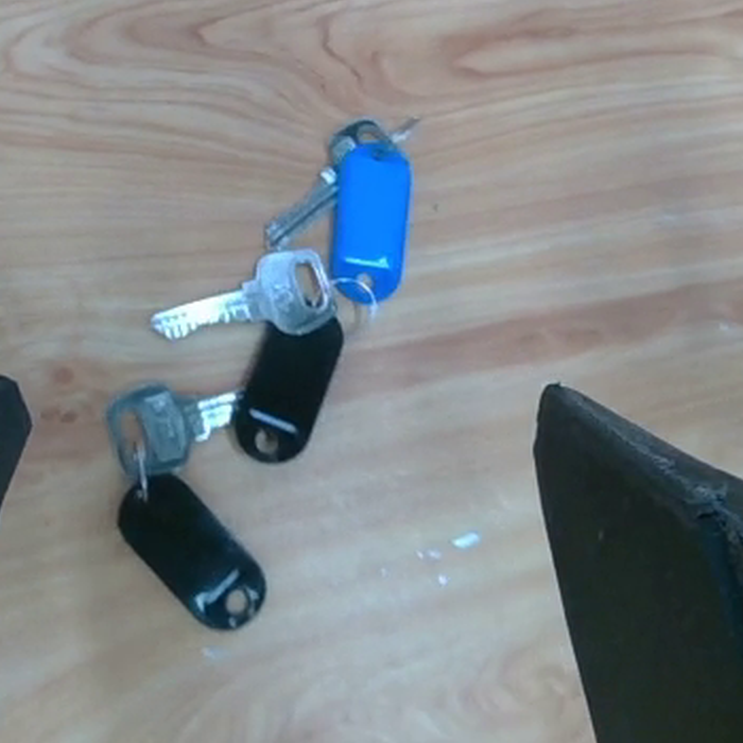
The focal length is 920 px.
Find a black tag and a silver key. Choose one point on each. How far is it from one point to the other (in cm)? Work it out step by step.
Black tag: at (170, 527), depth ≈ 24.3 cm
Silver key: at (158, 421), depth ≈ 25.0 cm
Offset in the image plane ≈ 2.8 cm
Depth offset = 25.0 − 24.3 = 0.7 cm
Total distance = √(offset in the image plane² + depth offset²) = √(2.8² + 0.7²) = 2.9 cm
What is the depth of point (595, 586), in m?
0.120
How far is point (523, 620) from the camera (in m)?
0.267
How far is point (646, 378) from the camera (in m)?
0.291
